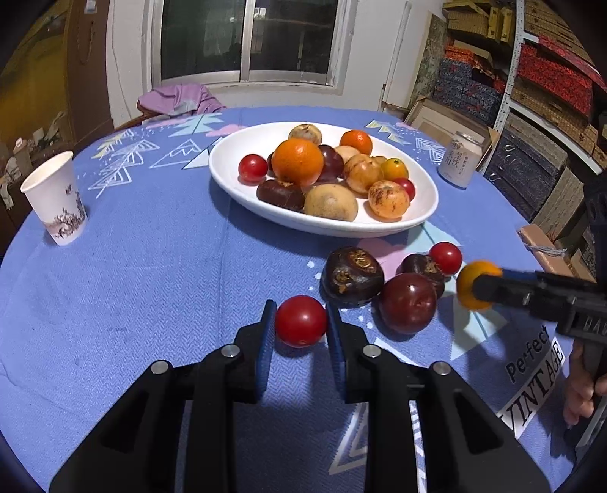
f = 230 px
(1) Give me the range from the camera to the surface at (368, 186). No need to be exact. Use a full sentence.
Solution: The surface at (368, 186) appears at a camera distance of 22 centimetres.
(2) What's the range from the camera to the surface at (345, 372)? No need to be exact. Use a full sentence.
Solution: Looking through the camera, the surface at (345, 372) is about 7 centimetres away.
(3) What's the camera depth reading for the surface at (294, 104)? No need to be exact. Tell me briefly.
Solution: The depth of the surface at (294, 104) is 118 centimetres.
(4) I'd like the distance from the camera to the surface at (473, 195). No need to be exact. Use a full sentence.
Solution: Looking through the camera, the surface at (473, 195) is about 32 centimetres away.
(5) Who is nearer to the camera, the surface at (206, 268) or the surface at (380, 71)? Use a full sentence.
Solution: Of the two, the surface at (206, 268) and the surface at (380, 71), the one nearest the camera is the surface at (206, 268).
